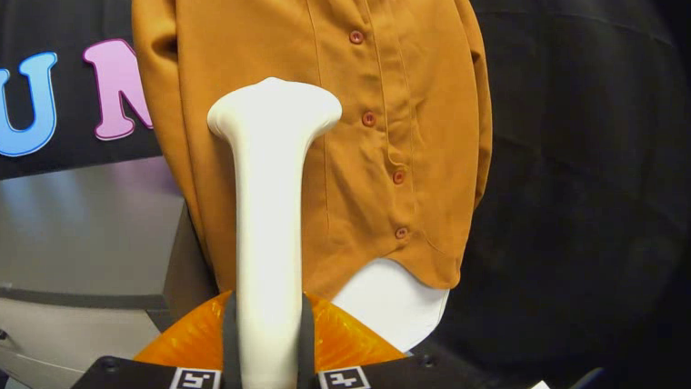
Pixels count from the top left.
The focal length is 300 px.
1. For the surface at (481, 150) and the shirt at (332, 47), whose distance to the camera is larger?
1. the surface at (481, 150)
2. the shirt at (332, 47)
1
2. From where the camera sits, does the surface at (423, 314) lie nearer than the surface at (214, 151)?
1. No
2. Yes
1
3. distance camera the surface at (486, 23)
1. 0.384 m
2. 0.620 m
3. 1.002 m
2
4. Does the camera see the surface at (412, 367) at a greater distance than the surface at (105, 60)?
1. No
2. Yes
1
